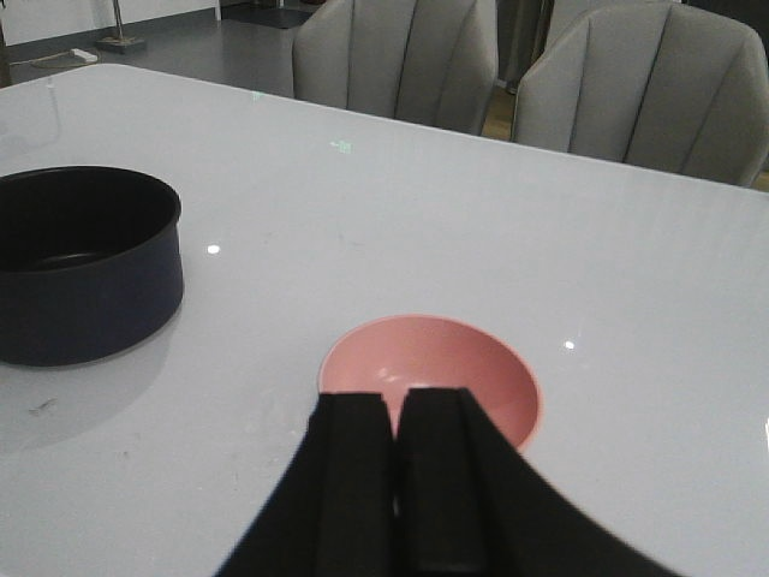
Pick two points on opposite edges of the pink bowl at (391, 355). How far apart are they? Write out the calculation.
Actual size ≈ 13.2 cm
Edge pixels: (323, 361), (537, 390)
Size in the image = sqrt((537 - 323)^2 + (390 - 361)^2) = 216 px
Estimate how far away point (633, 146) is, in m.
1.233
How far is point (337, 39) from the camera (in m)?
1.363
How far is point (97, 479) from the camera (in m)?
0.348
